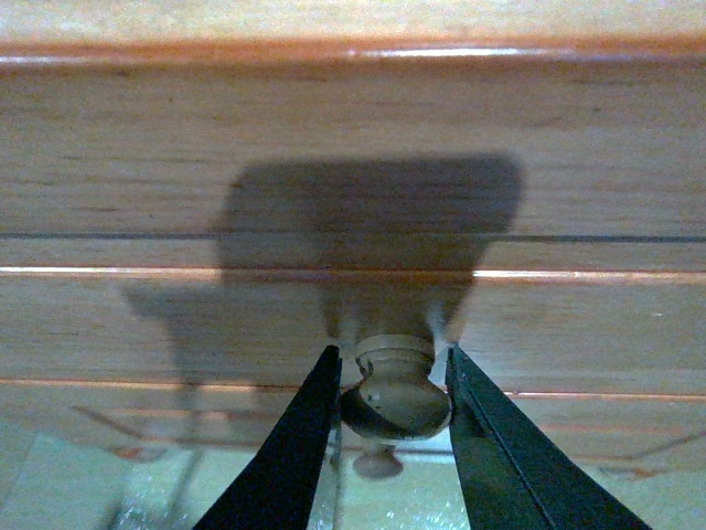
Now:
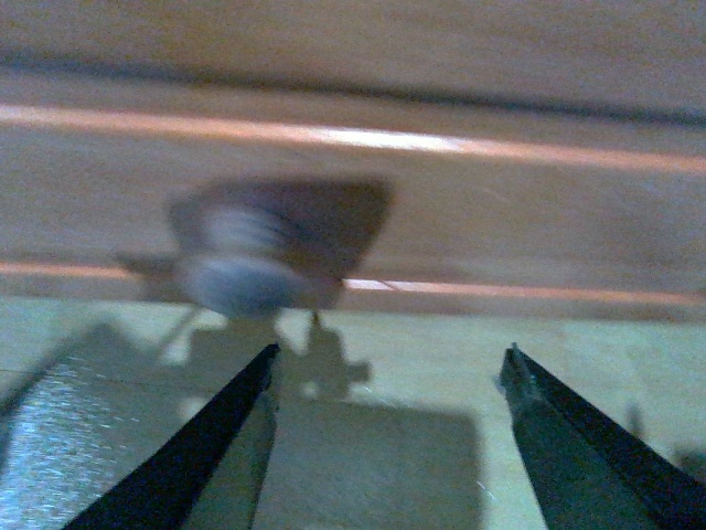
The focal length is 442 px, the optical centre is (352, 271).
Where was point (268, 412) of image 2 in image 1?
on the gripper
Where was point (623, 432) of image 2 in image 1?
on the gripper
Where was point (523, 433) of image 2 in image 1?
on the gripper
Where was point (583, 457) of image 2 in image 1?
on the gripper
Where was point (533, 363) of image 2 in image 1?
on the gripper
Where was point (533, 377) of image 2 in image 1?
on the gripper
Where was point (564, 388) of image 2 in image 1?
on the gripper
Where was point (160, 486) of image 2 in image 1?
on the gripper
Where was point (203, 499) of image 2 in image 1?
on the gripper
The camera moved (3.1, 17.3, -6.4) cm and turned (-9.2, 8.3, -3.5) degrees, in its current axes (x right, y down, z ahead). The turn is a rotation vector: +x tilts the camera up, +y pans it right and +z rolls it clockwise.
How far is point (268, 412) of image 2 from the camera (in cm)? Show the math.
In image 1: it moves with the camera, so can't triangulate
Depth by eye ≈ 8.8 cm
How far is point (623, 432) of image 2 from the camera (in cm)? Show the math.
In image 1: it moves with the camera, so can't triangulate
Depth by eye ≈ 7.5 cm
